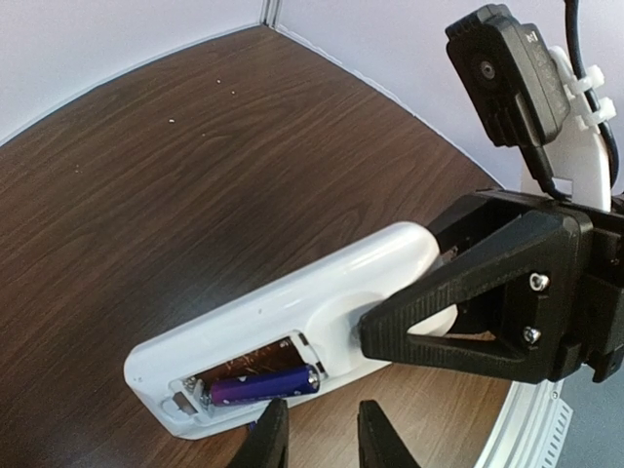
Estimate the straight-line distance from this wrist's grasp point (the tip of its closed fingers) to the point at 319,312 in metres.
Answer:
0.033

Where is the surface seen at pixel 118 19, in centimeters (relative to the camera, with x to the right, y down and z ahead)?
(-31.1, -34.5, 35.8)

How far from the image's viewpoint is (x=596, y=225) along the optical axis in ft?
0.298

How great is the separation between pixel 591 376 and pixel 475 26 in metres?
0.518

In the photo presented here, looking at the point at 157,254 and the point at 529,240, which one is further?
the point at 157,254

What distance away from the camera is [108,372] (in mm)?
230

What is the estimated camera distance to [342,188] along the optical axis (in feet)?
1.297

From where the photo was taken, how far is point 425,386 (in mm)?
296

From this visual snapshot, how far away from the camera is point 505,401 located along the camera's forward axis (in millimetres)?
305

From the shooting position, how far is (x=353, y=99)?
0.498 metres

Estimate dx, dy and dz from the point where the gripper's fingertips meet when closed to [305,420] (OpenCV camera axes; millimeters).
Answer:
(-14, 100, 163)

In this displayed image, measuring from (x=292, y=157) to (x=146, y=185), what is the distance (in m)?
0.180

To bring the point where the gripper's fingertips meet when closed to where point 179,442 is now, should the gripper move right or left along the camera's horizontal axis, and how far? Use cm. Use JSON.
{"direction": "left", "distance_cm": 11.7}

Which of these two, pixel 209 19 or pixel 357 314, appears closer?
pixel 357 314

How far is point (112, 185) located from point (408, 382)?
379mm

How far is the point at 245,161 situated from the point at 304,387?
323 millimetres

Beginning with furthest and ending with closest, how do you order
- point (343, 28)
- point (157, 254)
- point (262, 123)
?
point (343, 28), point (262, 123), point (157, 254)

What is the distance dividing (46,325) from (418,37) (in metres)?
0.654

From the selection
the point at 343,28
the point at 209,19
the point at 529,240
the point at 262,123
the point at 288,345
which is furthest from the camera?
the point at 343,28

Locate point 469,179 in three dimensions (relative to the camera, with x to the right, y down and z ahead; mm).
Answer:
(235, -101, 475)

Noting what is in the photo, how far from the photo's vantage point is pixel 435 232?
0.127 metres

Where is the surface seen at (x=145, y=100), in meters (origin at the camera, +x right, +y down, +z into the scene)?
(-0.250, -0.205, 0.394)

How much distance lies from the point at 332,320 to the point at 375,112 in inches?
18.30

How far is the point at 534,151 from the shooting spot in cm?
10.6

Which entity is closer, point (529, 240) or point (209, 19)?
point (529, 240)

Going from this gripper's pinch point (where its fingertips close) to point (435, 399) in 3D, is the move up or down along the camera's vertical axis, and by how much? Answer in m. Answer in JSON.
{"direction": "down", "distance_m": 0.103}

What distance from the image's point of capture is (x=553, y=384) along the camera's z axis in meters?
0.328
